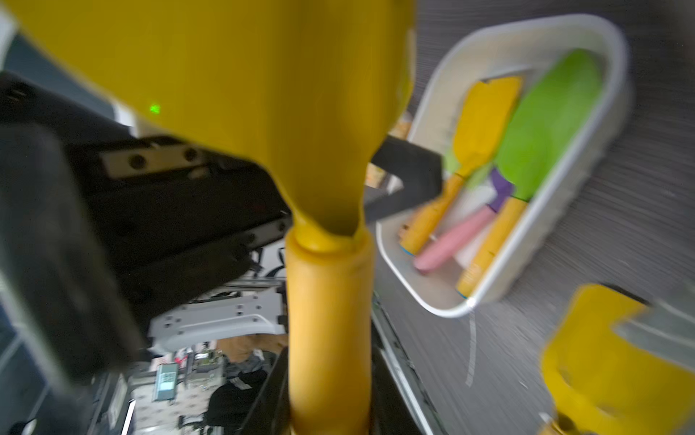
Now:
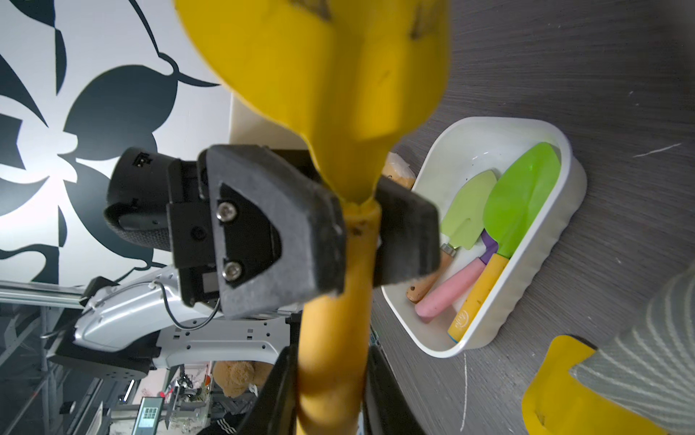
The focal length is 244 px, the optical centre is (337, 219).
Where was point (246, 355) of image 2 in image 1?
[240, 330]
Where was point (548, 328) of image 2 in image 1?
[571, 278]
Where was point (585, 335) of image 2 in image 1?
[618, 282]
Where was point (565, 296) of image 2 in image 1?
[594, 240]
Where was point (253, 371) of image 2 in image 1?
[256, 337]
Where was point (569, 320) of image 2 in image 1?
[597, 267]
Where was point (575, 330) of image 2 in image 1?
[605, 278]
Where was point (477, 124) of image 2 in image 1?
[490, 40]
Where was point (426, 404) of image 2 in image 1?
[431, 360]
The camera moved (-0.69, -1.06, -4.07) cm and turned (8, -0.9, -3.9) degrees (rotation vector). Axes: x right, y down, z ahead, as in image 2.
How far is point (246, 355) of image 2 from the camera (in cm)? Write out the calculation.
In image 1: (240, 330)
Lens distortion: small, but non-square pixels can throw off triangulation
Depth by eye ≈ 38.8 cm
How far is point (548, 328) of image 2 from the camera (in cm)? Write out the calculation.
In image 1: (571, 278)
Lens distortion: small
With the camera's turn undone = (571, 278) rotated by (-8, 0.9, 3.9) degrees = (585, 334)
Shift in x = 585 − 548 = 37 px
Pixels from centre = 585 − 337 = 248 px
Depth = (focal length × move right − pixels from centre × move ahead) / shift = (244 × (-0.69) − 248 × (-4.07)) / 37 = (-168.36 − (-1009.36)) / 37 = 841 / 37 = 22.7 cm
